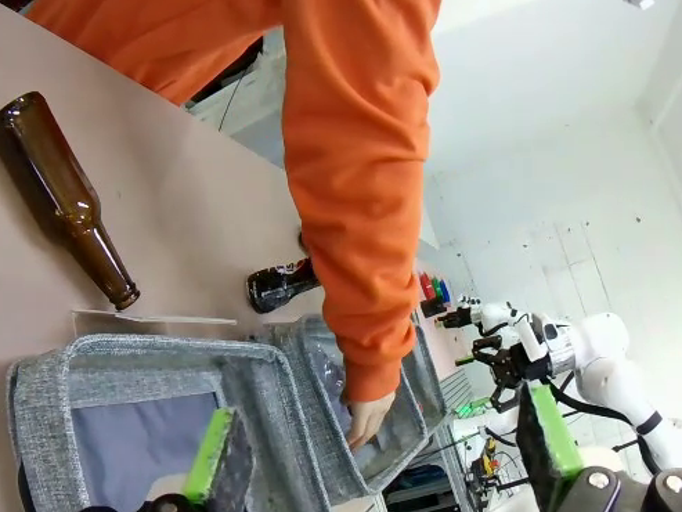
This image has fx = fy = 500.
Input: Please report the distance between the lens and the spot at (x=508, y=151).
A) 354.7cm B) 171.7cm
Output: A)
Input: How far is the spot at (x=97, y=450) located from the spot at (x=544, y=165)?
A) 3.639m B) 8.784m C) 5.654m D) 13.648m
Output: A)
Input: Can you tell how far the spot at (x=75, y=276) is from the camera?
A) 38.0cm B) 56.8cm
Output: A)
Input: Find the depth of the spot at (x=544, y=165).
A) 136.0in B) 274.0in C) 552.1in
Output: A)
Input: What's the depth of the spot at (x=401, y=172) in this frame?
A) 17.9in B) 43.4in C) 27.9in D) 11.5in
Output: A)
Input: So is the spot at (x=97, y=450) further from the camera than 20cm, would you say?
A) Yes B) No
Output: A)
